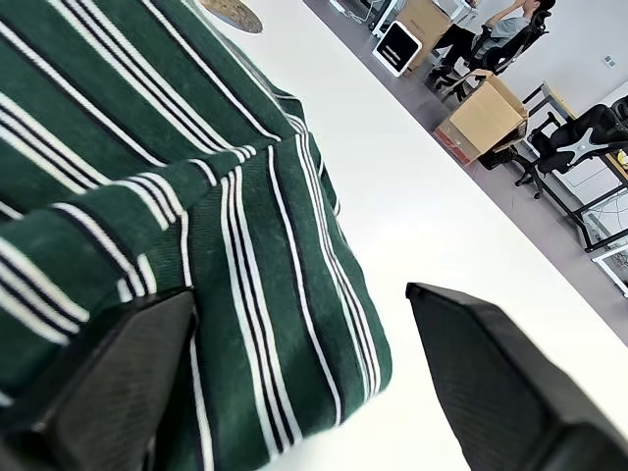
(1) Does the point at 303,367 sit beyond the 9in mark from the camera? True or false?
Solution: False.
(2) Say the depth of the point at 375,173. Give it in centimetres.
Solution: 24.7
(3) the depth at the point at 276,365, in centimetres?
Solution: 10.0
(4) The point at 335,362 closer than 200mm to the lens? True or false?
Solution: True.
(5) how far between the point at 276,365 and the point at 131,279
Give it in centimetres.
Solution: 5.2
